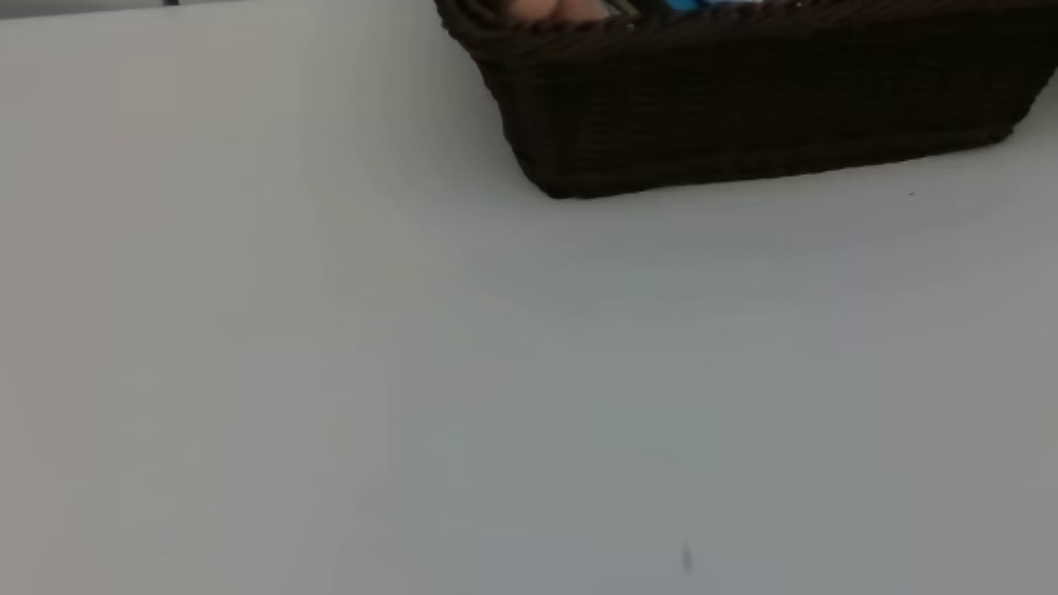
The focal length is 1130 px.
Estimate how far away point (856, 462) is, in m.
0.41
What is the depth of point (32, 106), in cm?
52.4
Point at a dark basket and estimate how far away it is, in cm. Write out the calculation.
Pixel: (766, 100)
Edges: (492, 96), (1036, 96)
Size in the image = 1036 - 492 = 544 px
Real size: about 21.8 cm
Depth = focal length * real size / size in the image = 1130 * 21.8 / 544 = 45.3 cm
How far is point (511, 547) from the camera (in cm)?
39.1
